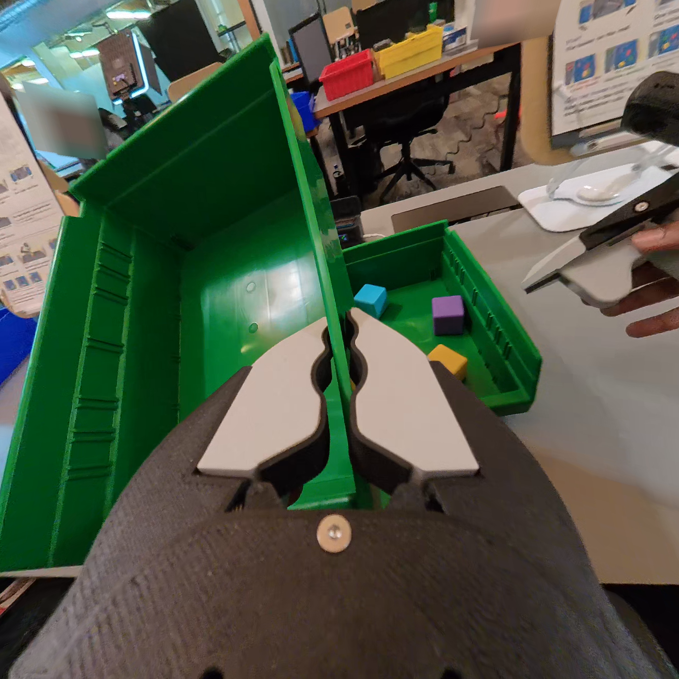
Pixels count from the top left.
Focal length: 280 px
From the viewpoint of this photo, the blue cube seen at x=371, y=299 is 46.4cm away.
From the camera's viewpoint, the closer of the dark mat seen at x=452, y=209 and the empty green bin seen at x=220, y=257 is the empty green bin.
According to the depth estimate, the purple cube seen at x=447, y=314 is 39.6cm from the camera.
